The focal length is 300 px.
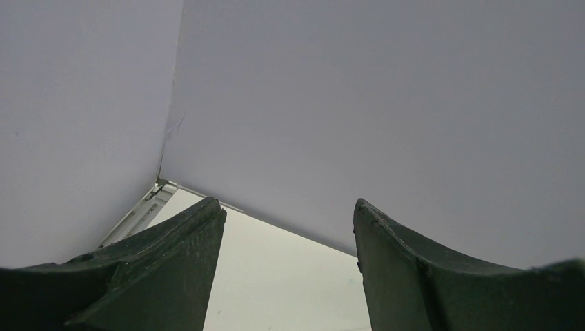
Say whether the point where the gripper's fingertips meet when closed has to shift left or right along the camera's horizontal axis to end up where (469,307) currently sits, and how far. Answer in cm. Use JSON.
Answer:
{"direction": "right", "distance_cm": 3.4}

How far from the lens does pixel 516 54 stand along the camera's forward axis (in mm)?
458

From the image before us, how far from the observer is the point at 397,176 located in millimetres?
616

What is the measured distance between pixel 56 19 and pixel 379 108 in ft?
1.519

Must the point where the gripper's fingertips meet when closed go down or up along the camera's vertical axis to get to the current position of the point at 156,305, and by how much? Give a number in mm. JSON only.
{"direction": "down", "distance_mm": 21}

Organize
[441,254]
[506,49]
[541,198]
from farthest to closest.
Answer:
[541,198], [506,49], [441,254]

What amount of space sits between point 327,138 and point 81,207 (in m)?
0.432

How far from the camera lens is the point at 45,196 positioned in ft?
1.201

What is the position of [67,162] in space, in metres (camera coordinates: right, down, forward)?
(-0.295, -0.008, 0.381)

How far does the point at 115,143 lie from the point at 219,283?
0.998 ft

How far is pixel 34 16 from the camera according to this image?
263 mm

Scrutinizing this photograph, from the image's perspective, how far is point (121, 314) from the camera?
0.216 ft

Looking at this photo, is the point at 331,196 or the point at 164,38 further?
the point at 331,196

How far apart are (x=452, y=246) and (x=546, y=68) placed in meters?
0.408

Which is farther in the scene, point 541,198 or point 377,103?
point 541,198

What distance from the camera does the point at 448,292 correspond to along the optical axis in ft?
0.171

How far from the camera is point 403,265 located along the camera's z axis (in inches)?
2.96

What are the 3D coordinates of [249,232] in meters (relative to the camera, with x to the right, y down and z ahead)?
(-0.107, 0.142, 0.676)

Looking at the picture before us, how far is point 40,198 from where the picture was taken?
0.359m

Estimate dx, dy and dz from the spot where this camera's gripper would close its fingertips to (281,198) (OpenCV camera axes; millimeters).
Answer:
(-31, 54, 551)

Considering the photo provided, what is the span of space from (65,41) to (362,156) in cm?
48.8

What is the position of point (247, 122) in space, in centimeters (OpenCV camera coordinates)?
(-10.0, -9.5, 60.9)

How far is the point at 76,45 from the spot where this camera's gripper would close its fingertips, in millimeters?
325

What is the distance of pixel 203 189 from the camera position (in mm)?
729

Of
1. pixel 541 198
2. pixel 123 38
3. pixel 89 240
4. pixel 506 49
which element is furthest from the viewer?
pixel 541 198

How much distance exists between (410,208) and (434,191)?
66 millimetres

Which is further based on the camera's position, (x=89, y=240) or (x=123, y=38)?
(x=89, y=240)
